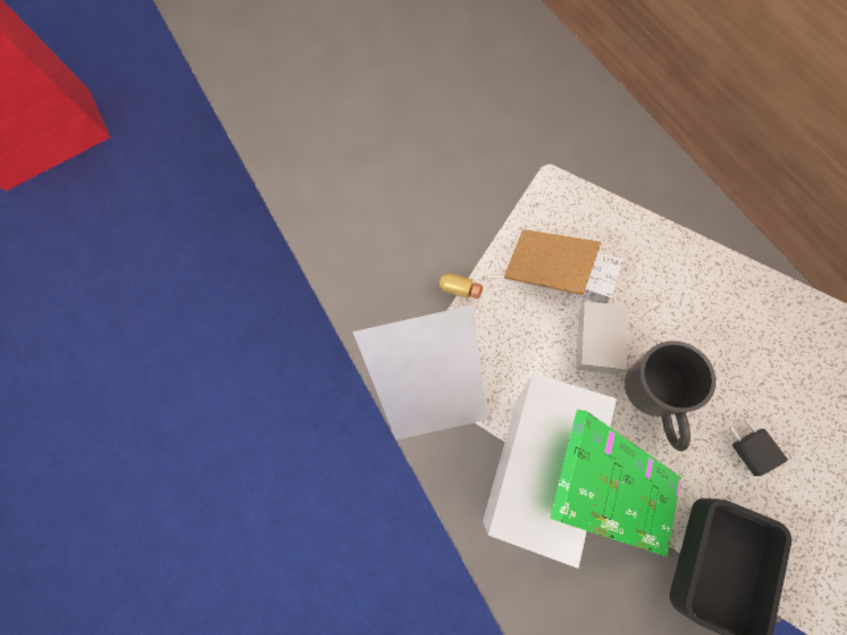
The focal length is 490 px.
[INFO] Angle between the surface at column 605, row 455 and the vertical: 37°
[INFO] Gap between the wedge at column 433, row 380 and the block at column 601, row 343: 11.1 cm
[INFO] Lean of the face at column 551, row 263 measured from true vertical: 72°
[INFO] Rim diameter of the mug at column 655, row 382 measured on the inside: 6.4 cm
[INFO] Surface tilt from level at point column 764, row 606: 90°
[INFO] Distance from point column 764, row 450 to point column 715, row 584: 14.1 cm
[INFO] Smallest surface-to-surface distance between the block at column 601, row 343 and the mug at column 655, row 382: 0.6 cm
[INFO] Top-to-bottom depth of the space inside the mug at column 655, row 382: 5.8 cm
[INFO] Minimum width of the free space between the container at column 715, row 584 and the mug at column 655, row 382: 5.1 cm
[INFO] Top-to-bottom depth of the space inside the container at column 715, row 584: 3.3 cm
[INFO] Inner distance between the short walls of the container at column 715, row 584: 10.5 cm
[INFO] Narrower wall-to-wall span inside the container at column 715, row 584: 6.5 cm
